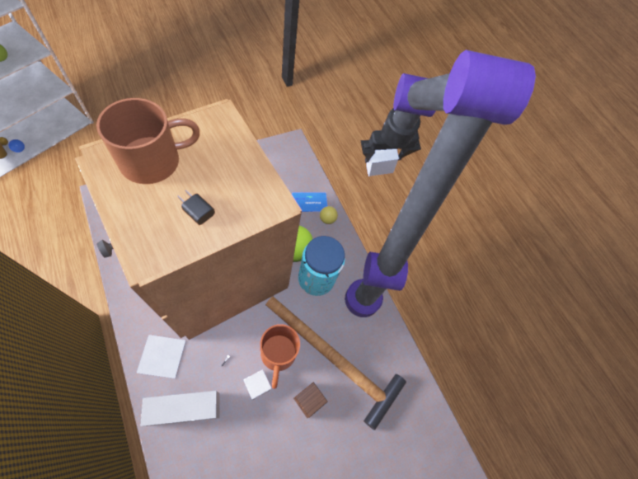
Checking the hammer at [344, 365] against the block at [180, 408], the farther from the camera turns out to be the hammer.
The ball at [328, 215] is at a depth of 870 millimeters.
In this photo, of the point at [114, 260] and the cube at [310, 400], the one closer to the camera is the cube at [310, 400].
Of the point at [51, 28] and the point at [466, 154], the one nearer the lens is the point at [466, 154].
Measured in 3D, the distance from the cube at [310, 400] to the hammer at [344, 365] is 96 millimeters.
